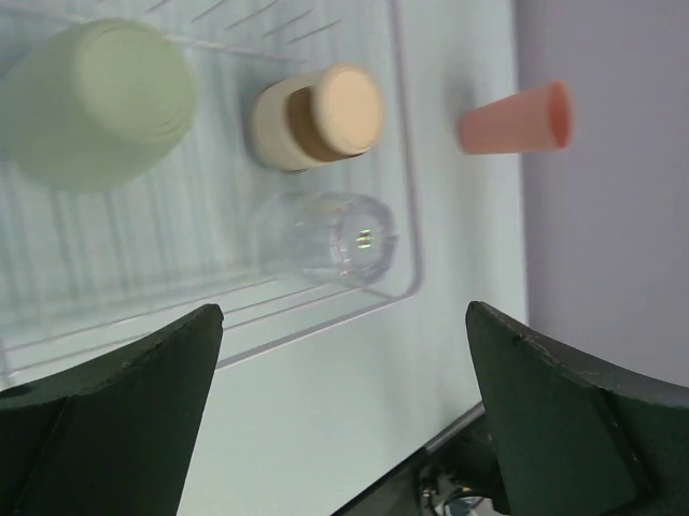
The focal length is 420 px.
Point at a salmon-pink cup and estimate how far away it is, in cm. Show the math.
Position in the image: (532, 120)
Edge pixels: (460, 121), (573, 115)
Span in pixels = sqrt((573 - 460)^2 + (121 - 115)^2) = 113 px
True span ≈ 14.4 cm
Distance = focal length * true span / span in pixels = 420 * 14.4 / 113 = 53.5 cm
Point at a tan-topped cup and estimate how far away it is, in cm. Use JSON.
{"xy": [317, 118], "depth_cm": 28.9}
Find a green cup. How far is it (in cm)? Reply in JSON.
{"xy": [99, 102], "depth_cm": 17.0}
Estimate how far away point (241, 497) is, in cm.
36.7
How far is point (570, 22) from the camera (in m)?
0.69
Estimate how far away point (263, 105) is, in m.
0.33
